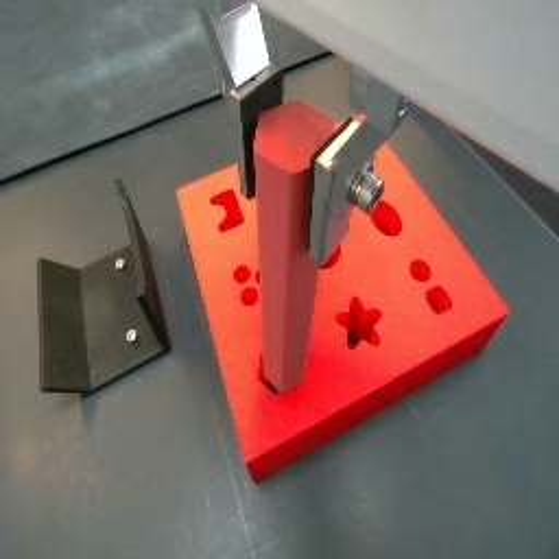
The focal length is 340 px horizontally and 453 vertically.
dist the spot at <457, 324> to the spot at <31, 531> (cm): 36
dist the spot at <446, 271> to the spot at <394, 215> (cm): 7
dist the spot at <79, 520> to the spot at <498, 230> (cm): 46
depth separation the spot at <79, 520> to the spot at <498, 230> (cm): 10
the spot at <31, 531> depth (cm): 27
